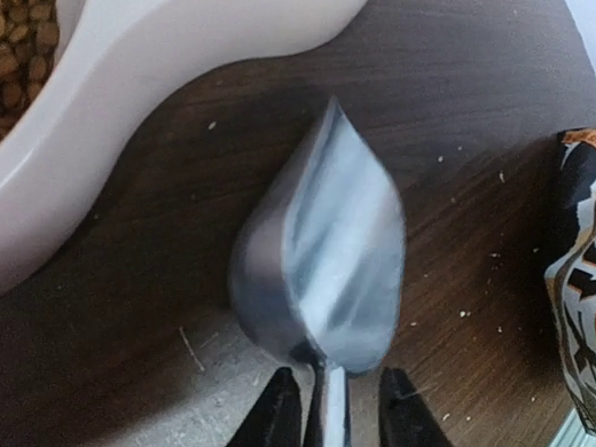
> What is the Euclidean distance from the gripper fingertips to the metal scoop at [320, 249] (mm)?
38 millimeters.
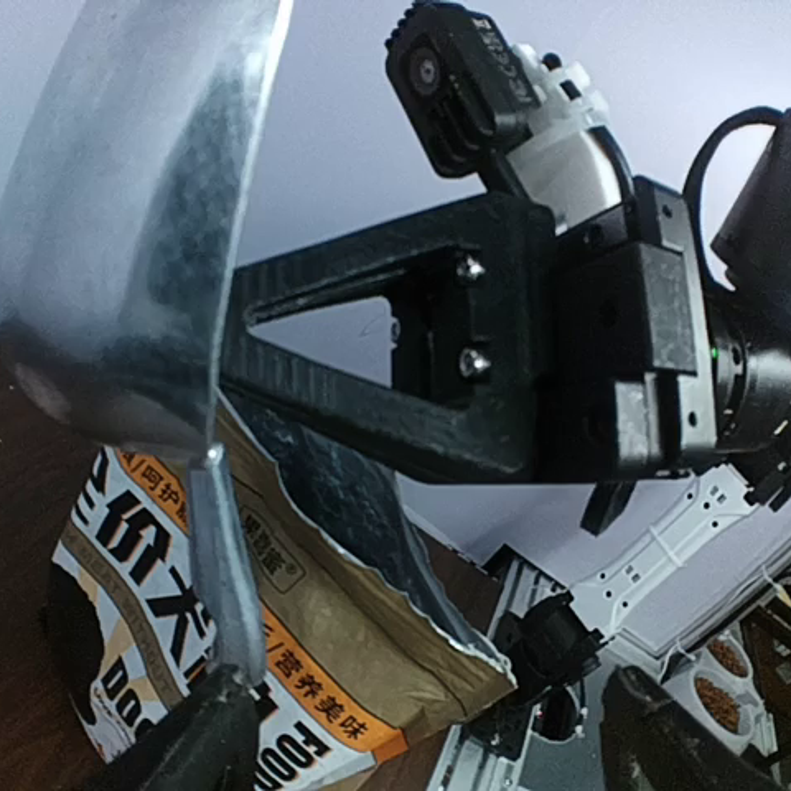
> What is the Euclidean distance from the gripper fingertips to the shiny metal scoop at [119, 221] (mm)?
91 millimeters.
